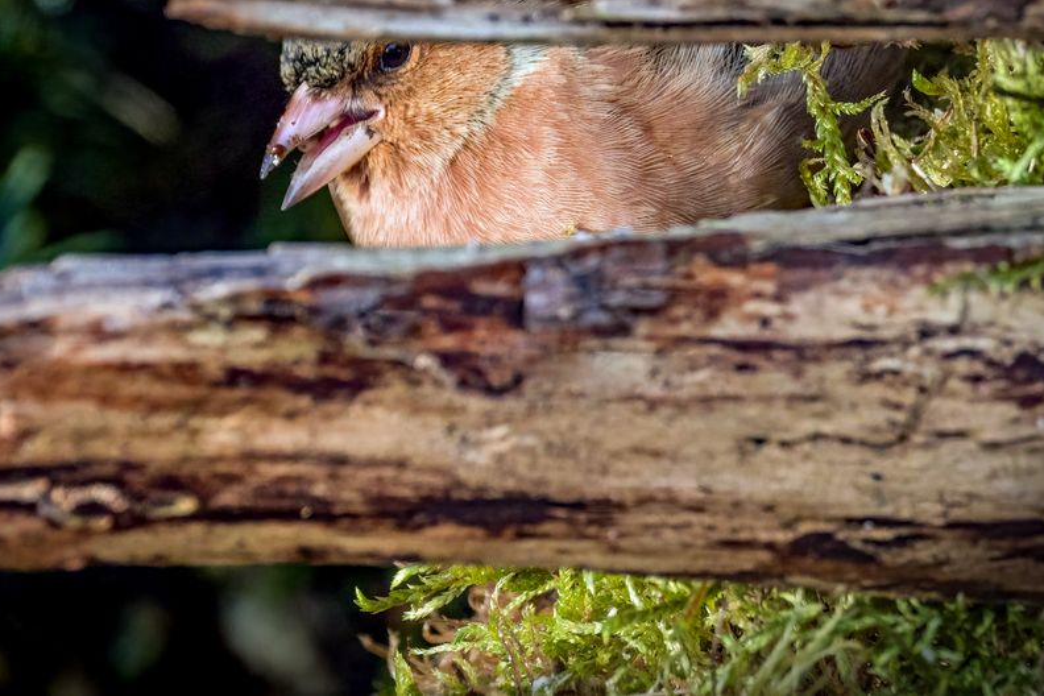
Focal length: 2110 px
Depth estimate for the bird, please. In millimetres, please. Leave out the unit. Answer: 304
